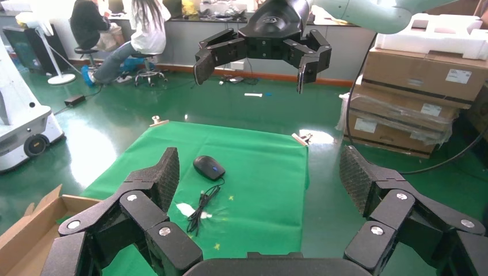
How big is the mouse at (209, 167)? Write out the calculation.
Actual span ≈ 9.2 cm
Opposite edges: (196, 158), (221, 176)
Span in the image = √((221 - 196)² + (176 - 158)²) = 31 px
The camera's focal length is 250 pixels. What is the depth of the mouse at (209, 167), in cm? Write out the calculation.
Distance = focal length · actual span / span in the image = 250 · 9.2 / 31 = 74.2 cm
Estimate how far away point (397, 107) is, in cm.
170.0
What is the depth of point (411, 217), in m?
0.10
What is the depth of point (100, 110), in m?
2.51
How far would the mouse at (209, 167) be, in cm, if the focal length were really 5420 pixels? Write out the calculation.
Distance = focal length · actual span / span in the image = 5420 · 9.2 / 31 = 1608.5 cm
